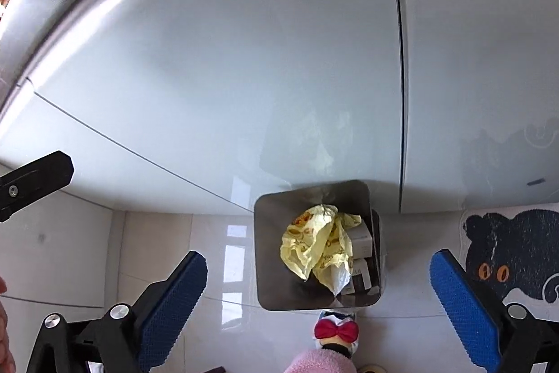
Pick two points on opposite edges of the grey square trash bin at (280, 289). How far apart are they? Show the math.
Real size: about 21.8 cm
Edge pixels: (254, 248), (381, 242)
Size in the image = sqrt((381 - 254)^2 + (248 - 242)^2) = 127 px
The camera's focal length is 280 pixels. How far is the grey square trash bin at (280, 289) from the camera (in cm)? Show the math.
Distance from the camera = focal length * real size / size in the image = 280 * 21.8 / 127 = 48.1 cm
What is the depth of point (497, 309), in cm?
6.5
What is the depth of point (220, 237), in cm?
89.0
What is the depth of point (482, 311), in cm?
6.5
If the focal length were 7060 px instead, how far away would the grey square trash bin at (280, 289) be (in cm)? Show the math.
Distance from the camera = focal length * real size / size in the image = 7060 * 21.8 / 127 = 1211.9 cm
